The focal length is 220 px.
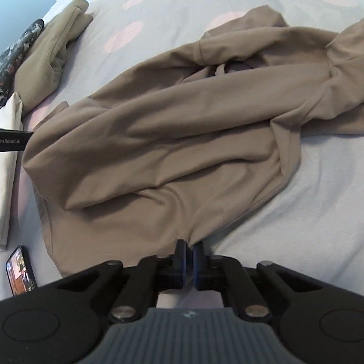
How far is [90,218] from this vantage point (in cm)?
17.5

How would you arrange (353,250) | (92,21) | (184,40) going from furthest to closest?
(92,21), (184,40), (353,250)

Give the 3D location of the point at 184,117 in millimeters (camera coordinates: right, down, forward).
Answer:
(2, -44, 151)

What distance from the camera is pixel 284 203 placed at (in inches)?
5.91

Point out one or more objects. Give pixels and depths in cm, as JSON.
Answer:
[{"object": "tan long-sleeved garment", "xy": [164, 140], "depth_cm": 16.0}, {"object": "phone", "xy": [20, 270], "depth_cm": 24.2}]

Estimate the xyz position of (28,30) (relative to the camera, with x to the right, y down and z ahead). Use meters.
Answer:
(-0.385, -0.382, 0.369)

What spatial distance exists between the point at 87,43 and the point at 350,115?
439 millimetres

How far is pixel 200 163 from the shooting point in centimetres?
15.2

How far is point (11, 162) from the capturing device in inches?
11.57

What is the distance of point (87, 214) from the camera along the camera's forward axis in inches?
6.94

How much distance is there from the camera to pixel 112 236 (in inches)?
6.54

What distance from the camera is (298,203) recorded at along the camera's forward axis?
5.78 inches

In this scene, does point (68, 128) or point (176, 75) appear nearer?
point (68, 128)

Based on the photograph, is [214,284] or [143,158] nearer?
[214,284]

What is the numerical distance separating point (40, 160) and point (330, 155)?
21.5cm

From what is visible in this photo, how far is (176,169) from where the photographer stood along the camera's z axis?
156 millimetres

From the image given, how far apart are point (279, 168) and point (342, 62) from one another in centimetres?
11.2

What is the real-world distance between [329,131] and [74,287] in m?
0.192
